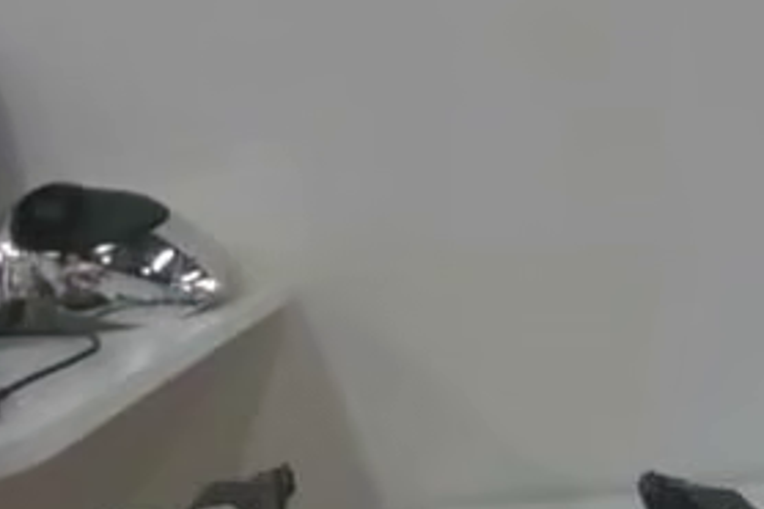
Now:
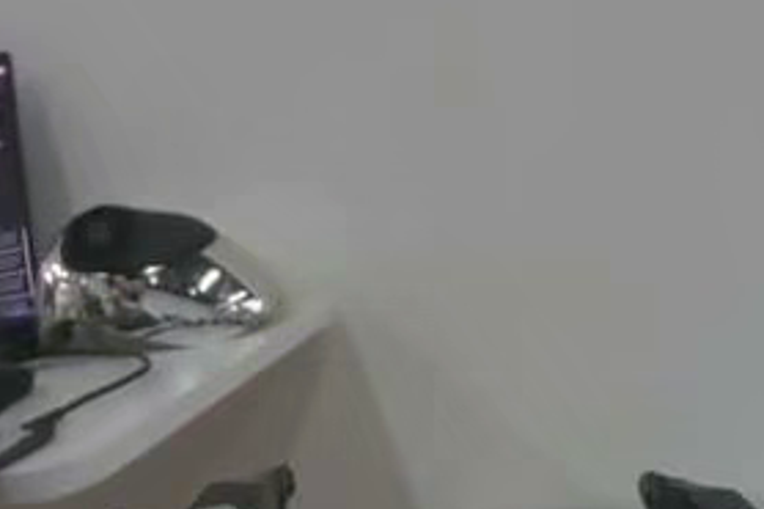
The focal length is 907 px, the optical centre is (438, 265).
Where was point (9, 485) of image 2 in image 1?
out of view
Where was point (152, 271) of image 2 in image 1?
[104, 250]
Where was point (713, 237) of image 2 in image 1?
[667, 218]
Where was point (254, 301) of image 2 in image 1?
[208, 280]
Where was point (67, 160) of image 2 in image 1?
[19, 138]
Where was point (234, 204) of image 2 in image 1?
[189, 183]
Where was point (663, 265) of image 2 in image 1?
[618, 245]
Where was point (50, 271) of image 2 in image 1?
[0, 250]
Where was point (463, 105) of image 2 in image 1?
[419, 84]
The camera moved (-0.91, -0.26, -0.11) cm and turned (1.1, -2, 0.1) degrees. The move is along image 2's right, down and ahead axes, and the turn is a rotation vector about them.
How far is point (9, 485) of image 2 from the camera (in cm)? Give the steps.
In image 1: out of view, so can't triangulate
Depth ≈ 41.8 cm
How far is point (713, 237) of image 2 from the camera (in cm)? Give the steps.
In image 1: (667, 218)
Lens distortion: small
With the camera's turn undone = (667, 218) rotated by (-1.1, 2, -0.1) degrees = (701, 235)
Parallax in x = 701 - 713 = -12 px
Pixels from centre = 701 - 438 = 263 px
Depth = (focal length * move right - pixels from centre * move ahead) / parallax = (907 * (-0.91) - 263 * (-0.11)) / (-12) = (-825.37 - (-28.93)) / (-12) = -796.44 / (-12) = 66.4 cm
